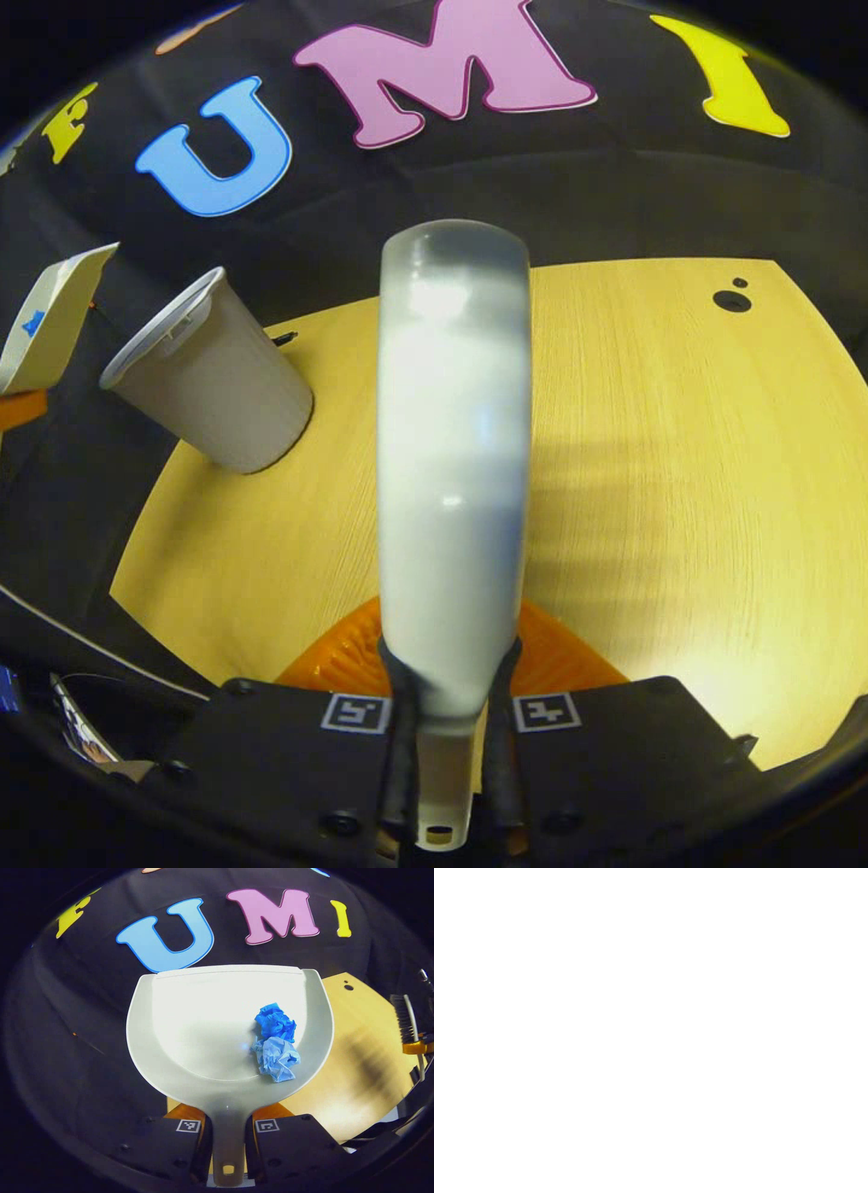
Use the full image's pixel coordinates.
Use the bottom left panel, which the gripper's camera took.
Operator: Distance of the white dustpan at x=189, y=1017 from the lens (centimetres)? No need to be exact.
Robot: 15 cm
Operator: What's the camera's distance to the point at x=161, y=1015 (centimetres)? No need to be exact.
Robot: 15 cm
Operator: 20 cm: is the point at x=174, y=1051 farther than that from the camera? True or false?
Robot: False
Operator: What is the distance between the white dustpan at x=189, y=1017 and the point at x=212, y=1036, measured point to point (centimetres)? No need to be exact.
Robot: 3 cm
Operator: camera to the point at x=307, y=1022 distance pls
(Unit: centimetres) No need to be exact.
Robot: 14 cm
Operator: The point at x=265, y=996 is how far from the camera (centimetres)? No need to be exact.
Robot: 14 cm
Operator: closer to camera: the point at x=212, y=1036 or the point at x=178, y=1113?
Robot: The point at x=178, y=1113
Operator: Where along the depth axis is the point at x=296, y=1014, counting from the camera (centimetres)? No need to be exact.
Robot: 14 cm
